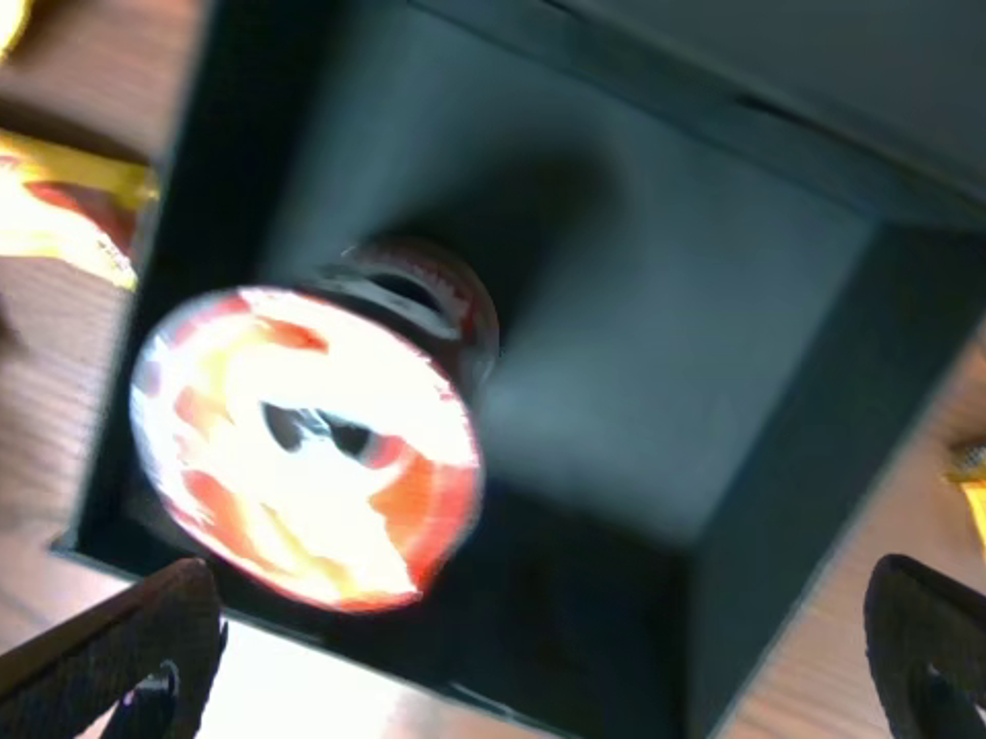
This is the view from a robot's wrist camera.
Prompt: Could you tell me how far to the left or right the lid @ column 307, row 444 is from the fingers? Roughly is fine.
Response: 5 cm to the left, approximately.

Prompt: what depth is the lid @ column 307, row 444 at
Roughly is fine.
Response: That's 14 cm.

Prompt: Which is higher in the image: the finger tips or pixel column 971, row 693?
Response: In the image, the finger tips appear higher than pixel column 971, row 693.

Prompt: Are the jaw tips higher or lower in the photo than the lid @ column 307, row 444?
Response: The jaw tips are lower in the photo.

